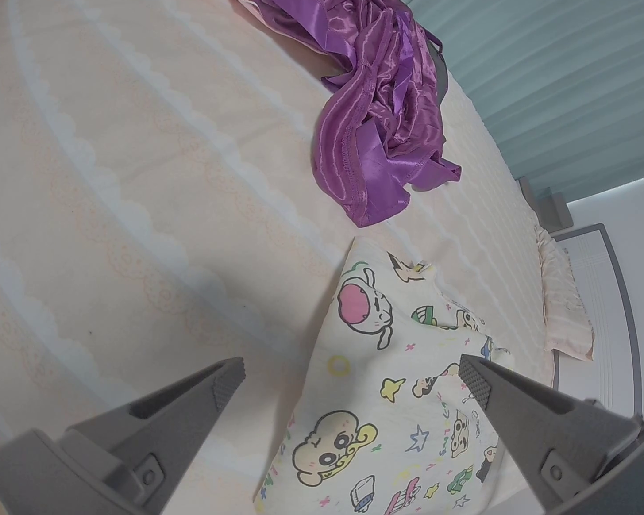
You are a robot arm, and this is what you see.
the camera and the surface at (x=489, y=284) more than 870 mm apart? No
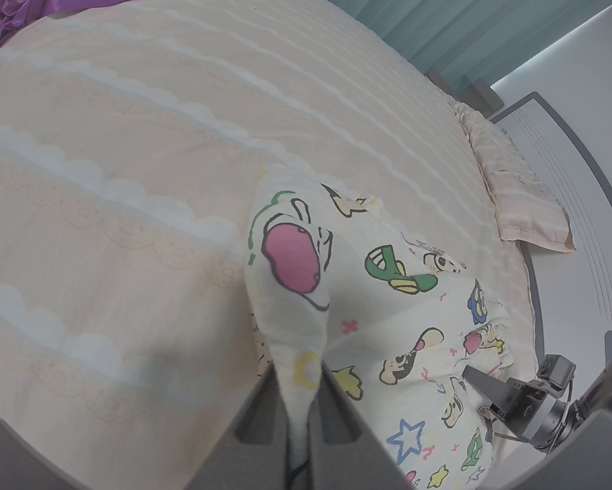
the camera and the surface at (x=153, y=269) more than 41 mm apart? Yes
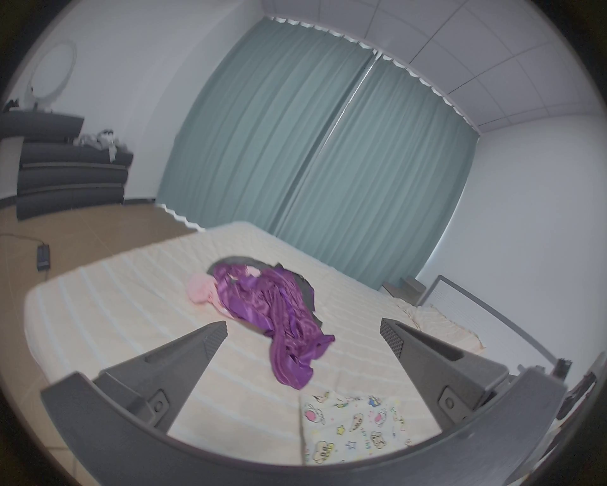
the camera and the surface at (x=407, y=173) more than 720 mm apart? Yes
